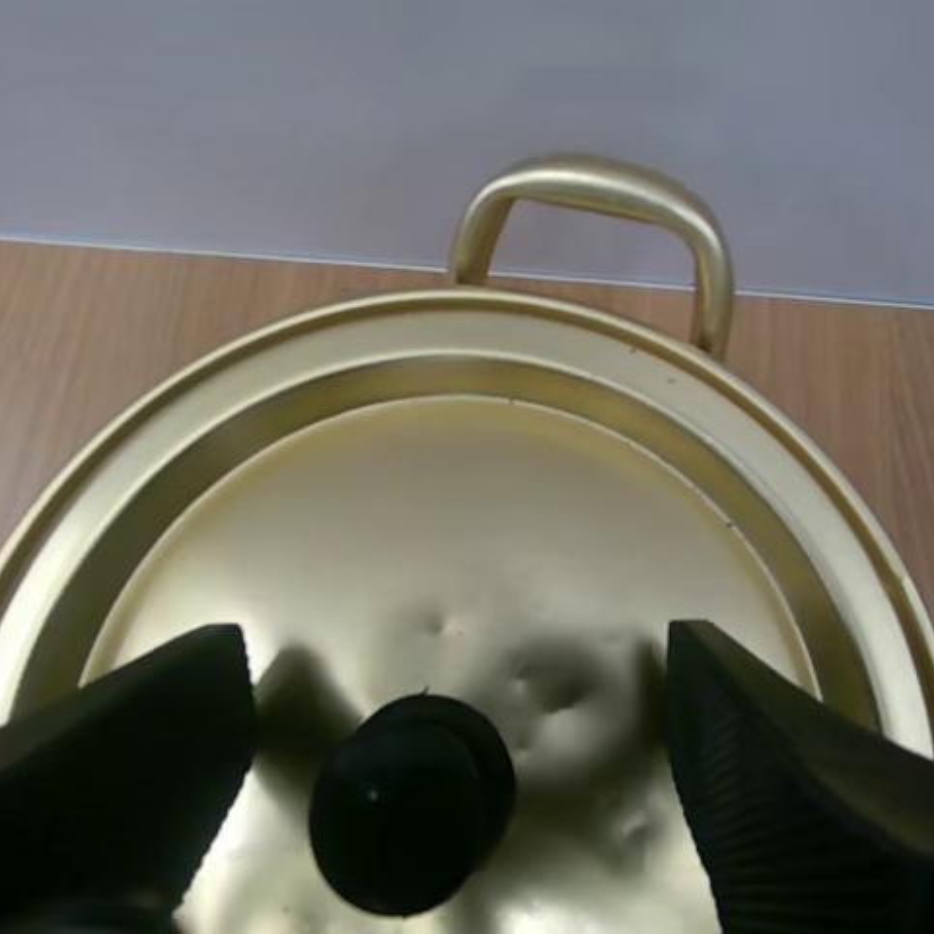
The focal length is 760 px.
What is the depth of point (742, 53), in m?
0.134
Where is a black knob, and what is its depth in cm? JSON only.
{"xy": [413, 802], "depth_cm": 9.8}
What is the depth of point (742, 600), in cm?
13.2
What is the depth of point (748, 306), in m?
0.220
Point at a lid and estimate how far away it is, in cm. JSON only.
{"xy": [491, 506], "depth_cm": 13.5}
